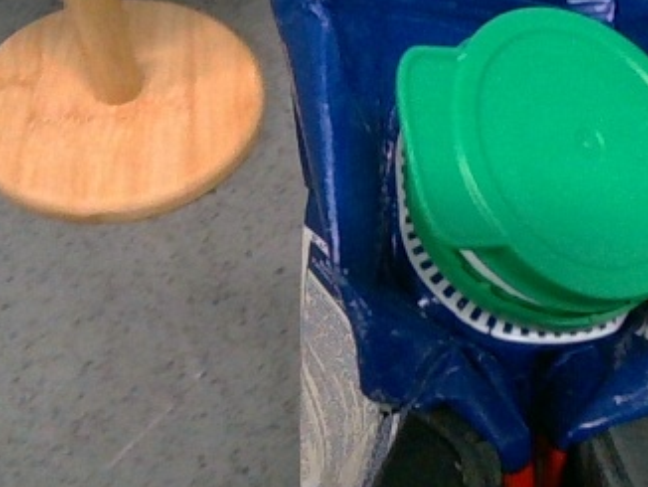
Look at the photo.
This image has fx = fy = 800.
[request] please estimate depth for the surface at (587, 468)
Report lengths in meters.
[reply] about 0.073m
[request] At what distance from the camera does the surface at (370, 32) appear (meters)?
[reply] about 0.080m
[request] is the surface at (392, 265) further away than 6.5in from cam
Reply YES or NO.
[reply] NO
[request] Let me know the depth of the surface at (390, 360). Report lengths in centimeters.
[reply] about 7.7cm
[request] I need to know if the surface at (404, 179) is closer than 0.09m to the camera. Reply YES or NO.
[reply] YES
